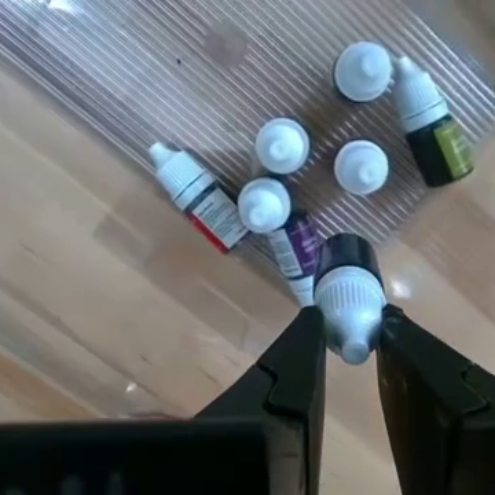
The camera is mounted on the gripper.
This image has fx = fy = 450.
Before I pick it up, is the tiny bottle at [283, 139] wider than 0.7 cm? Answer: yes
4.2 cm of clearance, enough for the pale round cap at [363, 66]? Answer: yes
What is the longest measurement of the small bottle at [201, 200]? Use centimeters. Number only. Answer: 5.0
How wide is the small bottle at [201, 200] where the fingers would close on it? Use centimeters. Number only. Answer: 1.7
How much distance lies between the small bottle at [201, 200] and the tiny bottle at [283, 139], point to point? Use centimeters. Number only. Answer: 4.2
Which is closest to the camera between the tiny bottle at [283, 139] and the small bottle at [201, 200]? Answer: tiny bottle
